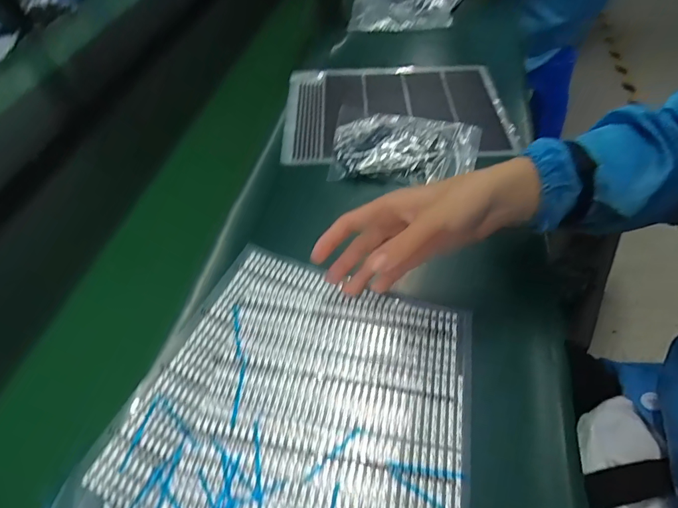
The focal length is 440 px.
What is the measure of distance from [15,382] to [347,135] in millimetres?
480

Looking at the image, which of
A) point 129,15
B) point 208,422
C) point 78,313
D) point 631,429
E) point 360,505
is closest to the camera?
point 360,505

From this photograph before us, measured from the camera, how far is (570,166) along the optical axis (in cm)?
34.7

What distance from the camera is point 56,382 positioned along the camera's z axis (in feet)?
1.618

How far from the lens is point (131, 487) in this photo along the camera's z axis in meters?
0.334

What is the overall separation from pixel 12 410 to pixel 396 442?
406 mm

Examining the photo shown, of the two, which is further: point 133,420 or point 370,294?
point 370,294

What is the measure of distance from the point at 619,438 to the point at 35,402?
602 millimetres

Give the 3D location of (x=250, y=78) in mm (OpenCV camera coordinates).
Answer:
(-207, -410, 1033)

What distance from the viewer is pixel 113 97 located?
5.209ft

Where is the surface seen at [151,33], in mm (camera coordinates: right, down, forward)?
(-609, -718, 1442)

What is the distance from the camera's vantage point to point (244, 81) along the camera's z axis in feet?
3.430

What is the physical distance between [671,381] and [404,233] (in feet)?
0.947

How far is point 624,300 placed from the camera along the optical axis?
1.131m

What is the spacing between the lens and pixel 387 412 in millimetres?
363

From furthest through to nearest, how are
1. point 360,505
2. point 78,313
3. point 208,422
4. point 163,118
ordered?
point 163,118 > point 78,313 > point 208,422 > point 360,505

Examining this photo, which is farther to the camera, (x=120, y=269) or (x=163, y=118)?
(x=163, y=118)

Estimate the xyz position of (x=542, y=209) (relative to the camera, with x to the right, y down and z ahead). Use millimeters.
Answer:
(165, -36, 359)

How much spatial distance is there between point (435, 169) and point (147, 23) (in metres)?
1.305

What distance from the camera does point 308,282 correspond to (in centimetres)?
45.2

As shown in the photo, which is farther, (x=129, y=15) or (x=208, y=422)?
(x=129, y=15)

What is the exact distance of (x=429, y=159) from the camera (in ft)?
1.800

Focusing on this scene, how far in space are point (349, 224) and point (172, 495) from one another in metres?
0.251
